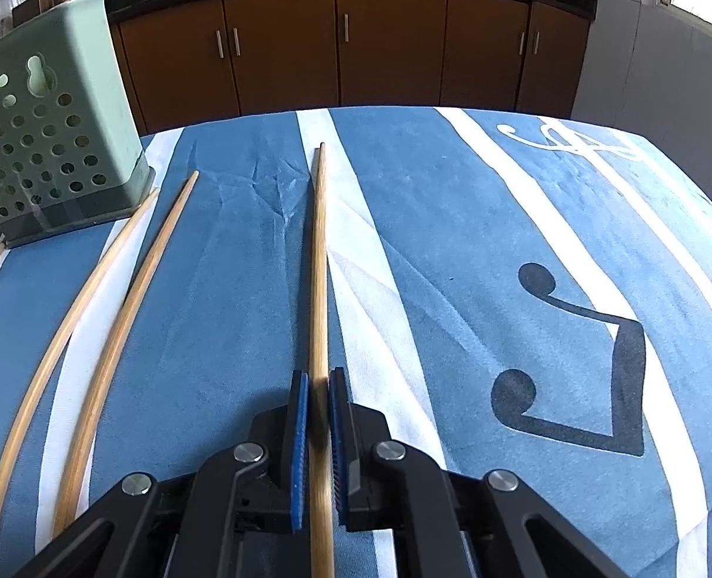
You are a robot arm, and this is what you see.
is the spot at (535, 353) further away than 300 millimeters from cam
no
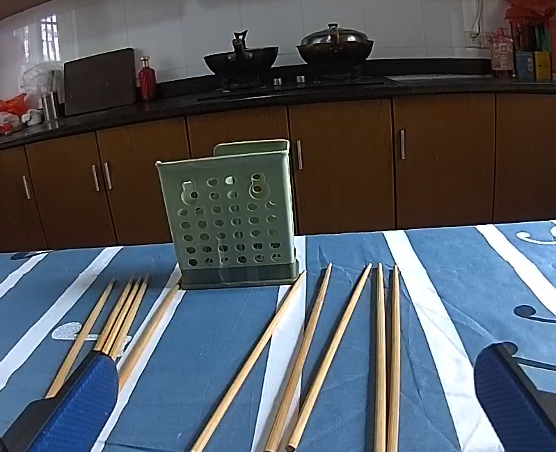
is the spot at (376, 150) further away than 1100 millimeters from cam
yes
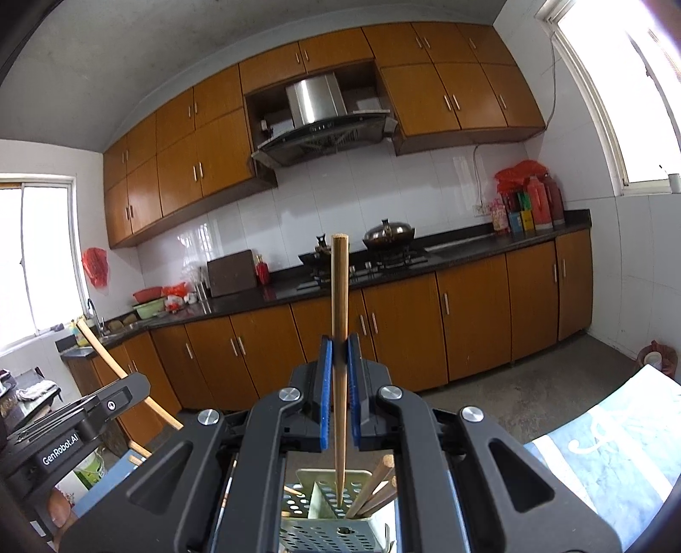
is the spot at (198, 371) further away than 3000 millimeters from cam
no
